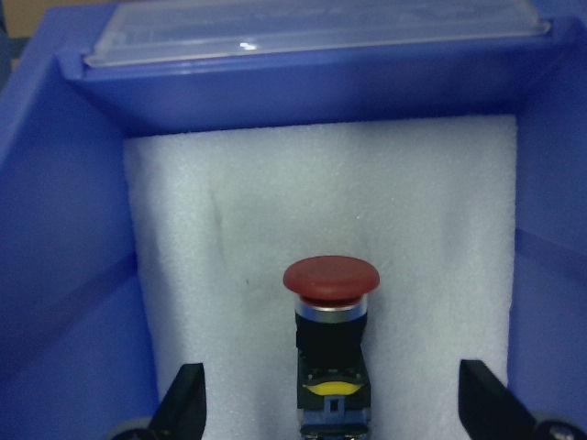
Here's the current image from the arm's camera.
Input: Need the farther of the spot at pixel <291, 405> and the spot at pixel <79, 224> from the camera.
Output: spot at pixel <291, 405>
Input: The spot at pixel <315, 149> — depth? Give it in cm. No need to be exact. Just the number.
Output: 20
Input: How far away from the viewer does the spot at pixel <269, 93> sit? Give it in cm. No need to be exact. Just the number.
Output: 17
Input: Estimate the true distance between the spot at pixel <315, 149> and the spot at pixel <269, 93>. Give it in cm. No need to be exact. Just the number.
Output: 4
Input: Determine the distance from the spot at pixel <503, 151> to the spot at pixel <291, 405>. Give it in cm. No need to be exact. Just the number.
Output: 17
